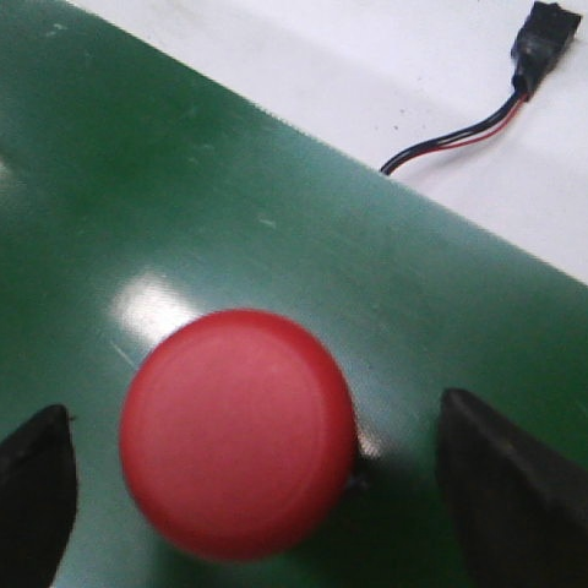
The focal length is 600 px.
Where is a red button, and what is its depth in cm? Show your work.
Location: (237, 435)
Opposite edges: (237, 310), (237, 559)
Apparent size = 559 - 310 = 249 px
Physical size: about 3.8 cm
Distance from the camera = focal length * physical size / apparent size = 600 * 3.8 / 249 = 9.2 cm
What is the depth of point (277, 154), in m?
0.190
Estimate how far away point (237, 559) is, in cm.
9.0
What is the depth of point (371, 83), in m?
0.277
